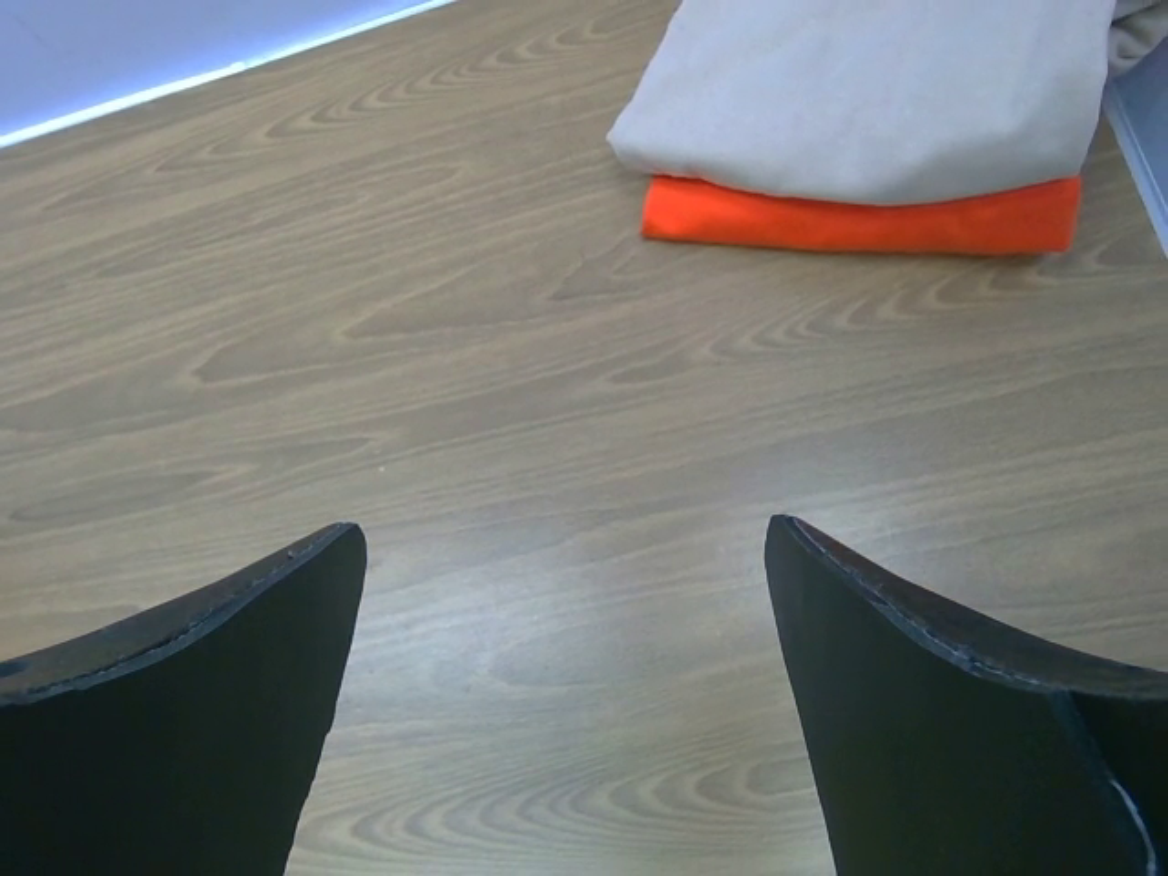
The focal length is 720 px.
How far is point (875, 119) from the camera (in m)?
0.319
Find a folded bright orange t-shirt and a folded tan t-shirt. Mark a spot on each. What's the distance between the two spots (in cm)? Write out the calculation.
Folded bright orange t-shirt: pixel (858, 212), depth ≈ 34.9 cm
Folded tan t-shirt: pixel (878, 90), depth ≈ 32.1 cm
Gap across the image ≈ 4.7 cm
Depth gap = 34.9 - 32.1 = 2.8 cm
Straight-line distance = sqrt(gap across the image^2 + depth gap^2) = sqrt(4.7^2 + 2.8^2) = 5.5 cm
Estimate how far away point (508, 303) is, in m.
0.424
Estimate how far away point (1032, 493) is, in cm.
33.5
